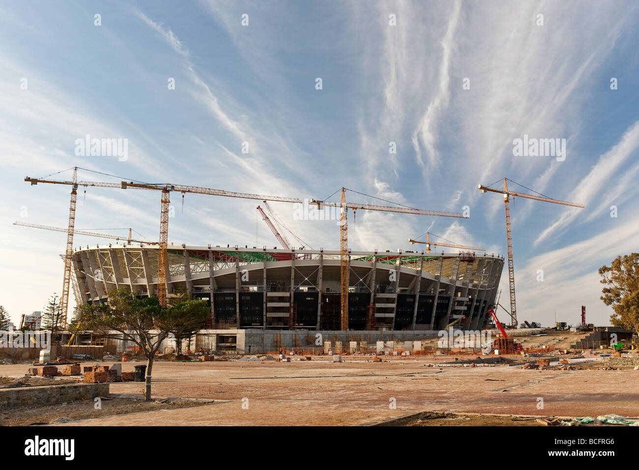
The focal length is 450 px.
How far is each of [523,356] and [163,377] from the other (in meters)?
42.1

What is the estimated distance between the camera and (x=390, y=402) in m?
15.4

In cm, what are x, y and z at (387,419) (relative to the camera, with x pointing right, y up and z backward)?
(169, -460, -1115)

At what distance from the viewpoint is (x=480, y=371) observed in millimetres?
33812

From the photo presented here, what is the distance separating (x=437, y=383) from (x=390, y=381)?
3.07 metres

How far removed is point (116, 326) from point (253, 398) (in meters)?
6.03

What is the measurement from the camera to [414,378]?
90.2 feet

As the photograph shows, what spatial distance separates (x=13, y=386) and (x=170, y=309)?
905cm

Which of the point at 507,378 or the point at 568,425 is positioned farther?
the point at 507,378

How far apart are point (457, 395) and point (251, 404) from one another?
26.4 ft

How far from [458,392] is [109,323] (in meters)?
14.2

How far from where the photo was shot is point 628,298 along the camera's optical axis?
156ft

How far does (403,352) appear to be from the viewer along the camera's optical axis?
6544 cm

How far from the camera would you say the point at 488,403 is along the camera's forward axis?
48.1 ft

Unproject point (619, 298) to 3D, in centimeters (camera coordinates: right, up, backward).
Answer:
(3778, -796, -5638)

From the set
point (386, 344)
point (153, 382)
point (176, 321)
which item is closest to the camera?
point (176, 321)

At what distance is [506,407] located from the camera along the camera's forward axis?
13.7m

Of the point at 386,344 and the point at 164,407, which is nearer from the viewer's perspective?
the point at 164,407

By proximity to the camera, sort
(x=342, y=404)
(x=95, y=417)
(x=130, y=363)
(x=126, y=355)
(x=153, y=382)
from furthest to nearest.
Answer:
(x=126, y=355) > (x=130, y=363) > (x=153, y=382) > (x=342, y=404) > (x=95, y=417)

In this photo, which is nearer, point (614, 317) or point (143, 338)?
point (143, 338)

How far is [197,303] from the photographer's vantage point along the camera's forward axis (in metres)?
31.0

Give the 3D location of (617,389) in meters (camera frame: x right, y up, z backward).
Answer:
(12.42, -6.44, -18.62)

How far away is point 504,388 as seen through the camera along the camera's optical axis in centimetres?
2019
